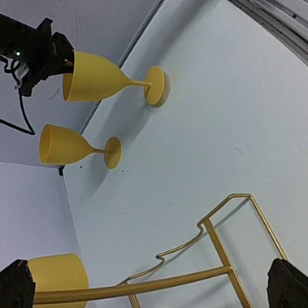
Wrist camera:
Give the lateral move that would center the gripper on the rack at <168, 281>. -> 15 millimetres right
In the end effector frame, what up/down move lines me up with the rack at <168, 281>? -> 141 millimetres down
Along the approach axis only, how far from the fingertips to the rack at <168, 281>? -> 98 millimetres
